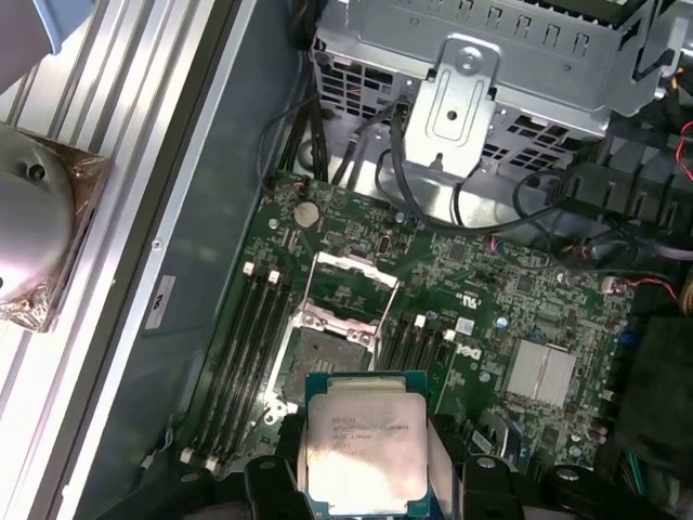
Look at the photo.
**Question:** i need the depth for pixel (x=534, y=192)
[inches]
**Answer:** 14.0 inches.

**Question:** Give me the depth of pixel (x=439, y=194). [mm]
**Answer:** 358 millimetres.

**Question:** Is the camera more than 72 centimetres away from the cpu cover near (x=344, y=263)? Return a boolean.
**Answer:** False

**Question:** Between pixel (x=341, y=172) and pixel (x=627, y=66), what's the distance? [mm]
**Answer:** 205 millimetres.

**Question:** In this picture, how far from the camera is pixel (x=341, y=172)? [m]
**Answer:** 0.360 metres.

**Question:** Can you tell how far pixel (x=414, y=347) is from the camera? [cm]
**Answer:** 33.1 centimetres.

